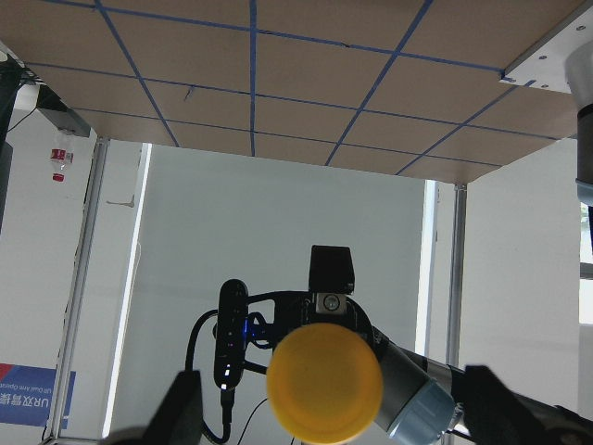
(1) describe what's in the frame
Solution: A round orange object sits in front of a robot arm with black and silver parts, with pale walls behind and a brown surface marked with a blue line grid across the top.
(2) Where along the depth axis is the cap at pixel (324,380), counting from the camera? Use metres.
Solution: Roughly 0.2 m from the viewpoint.
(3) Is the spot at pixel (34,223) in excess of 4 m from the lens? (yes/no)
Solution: No.
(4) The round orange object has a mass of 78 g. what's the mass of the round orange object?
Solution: 78 g
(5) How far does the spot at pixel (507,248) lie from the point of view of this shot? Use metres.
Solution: Somewhere near 2.6 m.
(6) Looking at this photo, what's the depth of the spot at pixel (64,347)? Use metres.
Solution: Looks like 1.2 m.
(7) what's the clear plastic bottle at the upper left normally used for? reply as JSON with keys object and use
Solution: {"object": "bottle", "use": "holding drinks"}
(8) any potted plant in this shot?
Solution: No, there's no potted plant in view.
